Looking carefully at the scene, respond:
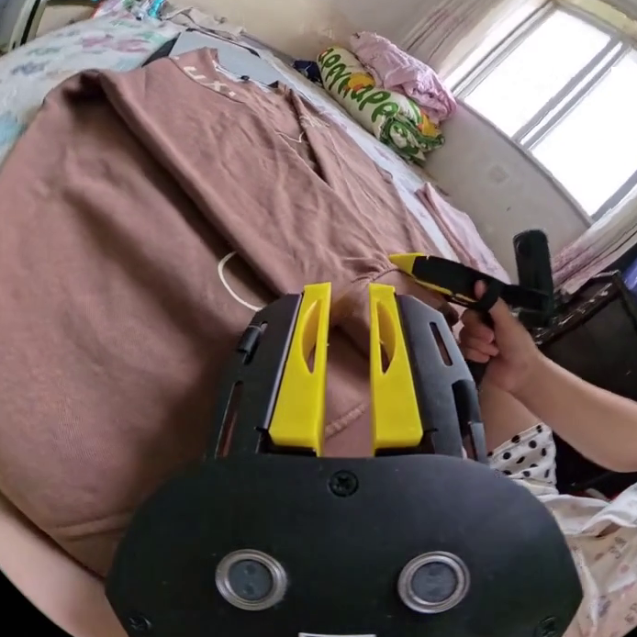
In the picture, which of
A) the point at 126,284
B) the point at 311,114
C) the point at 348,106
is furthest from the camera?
the point at 348,106

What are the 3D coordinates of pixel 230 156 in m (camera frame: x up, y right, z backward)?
(0.198, -0.116, -0.275)

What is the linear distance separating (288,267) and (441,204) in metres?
0.874

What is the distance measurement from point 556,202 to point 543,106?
927 mm

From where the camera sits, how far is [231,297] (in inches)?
7.22

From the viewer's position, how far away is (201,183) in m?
0.212

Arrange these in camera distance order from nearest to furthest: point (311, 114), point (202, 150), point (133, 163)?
point (133, 163) < point (202, 150) < point (311, 114)

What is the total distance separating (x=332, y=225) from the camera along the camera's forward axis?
1.021 feet

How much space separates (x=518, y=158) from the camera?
45.34 inches

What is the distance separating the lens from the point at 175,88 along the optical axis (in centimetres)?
27.5

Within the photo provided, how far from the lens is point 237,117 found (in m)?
0.333

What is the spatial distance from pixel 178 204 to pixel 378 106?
5.206 feet

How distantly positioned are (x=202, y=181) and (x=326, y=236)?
0.502 feet

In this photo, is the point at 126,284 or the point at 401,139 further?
the point at 401,139

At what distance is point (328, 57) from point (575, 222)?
219.1cm

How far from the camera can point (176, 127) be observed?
0.238 metres

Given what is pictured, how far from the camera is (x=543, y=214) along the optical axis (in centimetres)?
111.3

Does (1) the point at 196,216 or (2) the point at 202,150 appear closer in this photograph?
(1) the point at 196,216

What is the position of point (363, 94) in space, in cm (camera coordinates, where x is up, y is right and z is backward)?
(141.7, 24.9, -122.0)

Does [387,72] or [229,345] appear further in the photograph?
[387,72]

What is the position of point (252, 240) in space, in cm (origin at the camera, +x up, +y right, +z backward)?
(7.0, -6.2, -22.7)

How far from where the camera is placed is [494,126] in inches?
47.10

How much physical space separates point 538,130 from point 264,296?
2327 millimetres
